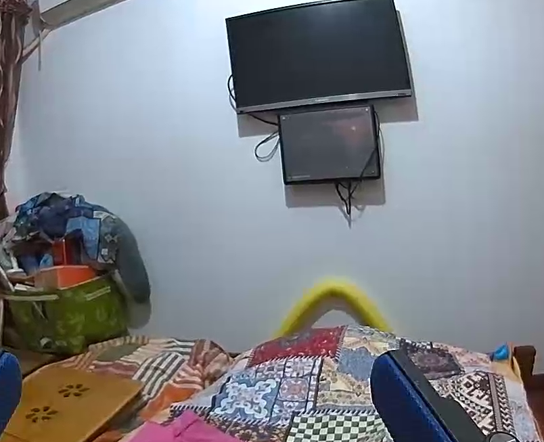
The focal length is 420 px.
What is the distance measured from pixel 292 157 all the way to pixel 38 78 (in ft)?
5.030

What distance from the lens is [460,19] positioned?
1.473 m

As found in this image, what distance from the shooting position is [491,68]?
4.826ft

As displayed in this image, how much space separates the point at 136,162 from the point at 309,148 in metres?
0.833

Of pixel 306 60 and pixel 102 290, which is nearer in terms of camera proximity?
pixel 306 60

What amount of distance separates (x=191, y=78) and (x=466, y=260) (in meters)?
1.415

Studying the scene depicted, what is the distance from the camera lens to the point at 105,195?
6.425 feet

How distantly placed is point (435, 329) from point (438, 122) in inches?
33.22

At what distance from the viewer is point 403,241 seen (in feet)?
5.420

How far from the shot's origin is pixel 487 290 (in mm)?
1583

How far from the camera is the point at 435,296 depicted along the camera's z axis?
5.387 feet

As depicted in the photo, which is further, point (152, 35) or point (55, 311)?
point (152, 35)

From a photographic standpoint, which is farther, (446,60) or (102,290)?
(102,290)

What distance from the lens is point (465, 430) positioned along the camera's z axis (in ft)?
0.259

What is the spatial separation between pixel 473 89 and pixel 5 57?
2343 mm

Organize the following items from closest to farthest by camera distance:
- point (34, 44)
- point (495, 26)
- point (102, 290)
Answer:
point (495, 26) < point (102, 290) < point (34, 44)

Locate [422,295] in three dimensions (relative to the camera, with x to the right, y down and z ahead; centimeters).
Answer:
(63.7, 29.8, 165.4)

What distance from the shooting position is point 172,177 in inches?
73.49

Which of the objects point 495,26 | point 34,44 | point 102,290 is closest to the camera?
point 495,26

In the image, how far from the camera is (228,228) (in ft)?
5.991

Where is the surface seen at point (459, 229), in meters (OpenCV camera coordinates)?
(0.771, 0.025, 1.588)

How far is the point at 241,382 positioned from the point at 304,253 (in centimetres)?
92.5

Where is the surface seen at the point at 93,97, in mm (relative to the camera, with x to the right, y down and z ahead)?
(-884, -641, 1929)
